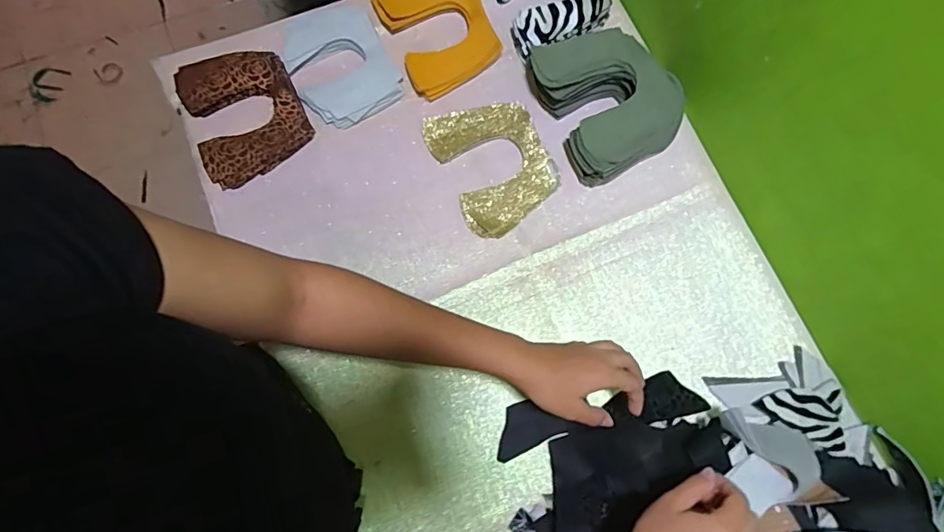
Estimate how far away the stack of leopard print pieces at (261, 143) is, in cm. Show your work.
Edge pixels: (215, 56), (268, 172)
Real size ≈ 15.8 cm
Size in the image = √((268 - 215)² + (172 - 56)²) = 128 px
Focal length ≈ 510 px
Distance = focal length × real size / size in the image = 510 × 15.8 / 128 = 63.0 cm
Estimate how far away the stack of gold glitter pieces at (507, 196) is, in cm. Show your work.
Edge pixels: (447, 113), (509, 232)
Real size ≈ 16.8 cm
Size in the image = √((509 - 447)² + (232 - 113)²) = 134 px
Distance = focal length × real size / size in the image = 510 × 16.8 / 134 = 63.9 cm
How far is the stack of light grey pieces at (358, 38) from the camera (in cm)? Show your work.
Edge pixels: (311, 12), (368, 117)
Real size ≈ 15.2 cm
Size in the image = √((368 - 311)² + (117 - 12)²) = 119 px
Distance = focal length × real size / size in the image = 510 × 15.2 / 119 = 65.1 cm
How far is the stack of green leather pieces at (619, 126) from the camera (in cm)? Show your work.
Edge pixels: (541, 45), (612, 180)
Real size ≈ 18.8 cm
Size in the image = √((612 - 541)² + (180 - 45)²) = 153 px
Distance = focal length × real size / size in the image = 510 × 18.8 / 153 = 62.7 cm
